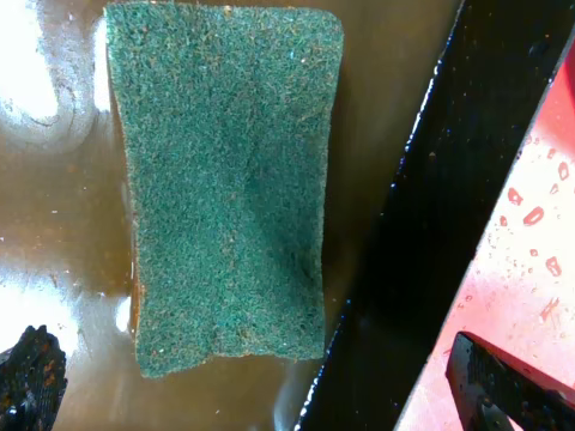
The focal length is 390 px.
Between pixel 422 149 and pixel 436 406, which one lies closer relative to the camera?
pixel 422 149

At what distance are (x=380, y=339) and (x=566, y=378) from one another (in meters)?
0.12

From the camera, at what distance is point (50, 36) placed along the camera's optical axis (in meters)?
0.10

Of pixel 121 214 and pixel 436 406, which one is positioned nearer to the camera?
pixel 121 214

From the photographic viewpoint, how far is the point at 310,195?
0.401 ft

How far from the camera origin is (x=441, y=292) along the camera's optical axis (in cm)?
10.4

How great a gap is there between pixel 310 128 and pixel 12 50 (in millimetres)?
84

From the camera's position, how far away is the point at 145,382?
0.13 meters

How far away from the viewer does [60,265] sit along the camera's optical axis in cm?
11.3

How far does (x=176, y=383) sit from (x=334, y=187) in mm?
87

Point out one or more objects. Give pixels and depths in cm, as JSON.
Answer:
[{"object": "black tray", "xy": [447, 205], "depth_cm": 11.0}, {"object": "green sponge", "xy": [225, 180], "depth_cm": 11.8}]

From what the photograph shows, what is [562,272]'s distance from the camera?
0.17 metres

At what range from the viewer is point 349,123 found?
0.410 ft

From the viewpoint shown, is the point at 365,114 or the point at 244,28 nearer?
the point at 244,28

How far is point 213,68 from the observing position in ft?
0.35

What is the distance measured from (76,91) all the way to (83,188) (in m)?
0.03

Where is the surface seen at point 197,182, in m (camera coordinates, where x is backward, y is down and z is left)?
(-0.115, -0.010, 0.027)

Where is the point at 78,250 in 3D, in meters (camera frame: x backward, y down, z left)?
(-0.113, 0.011, 0.064)
